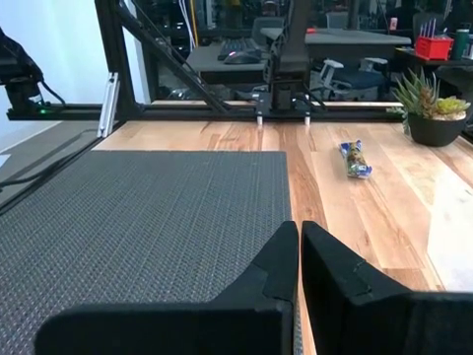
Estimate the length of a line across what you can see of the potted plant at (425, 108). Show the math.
Real size: about 14.9 cm
Edges: (398, 85), (458, 136)
Size in the image = sqrt((458 - 398)^2 + (136 - 85)^2) = 79 px
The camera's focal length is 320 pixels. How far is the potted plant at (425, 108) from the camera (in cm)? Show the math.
Depth = focal length * real size / size in the image = 320 * 14.9 / 79 = 60.4 cm
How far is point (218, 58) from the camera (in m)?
1.221
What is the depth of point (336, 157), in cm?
55.0
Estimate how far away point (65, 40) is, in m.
2.688
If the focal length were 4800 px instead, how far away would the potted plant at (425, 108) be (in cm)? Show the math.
Depth = focal length * real size / size in the image = 4800 * 14.9 / 79 = 905.3 cm
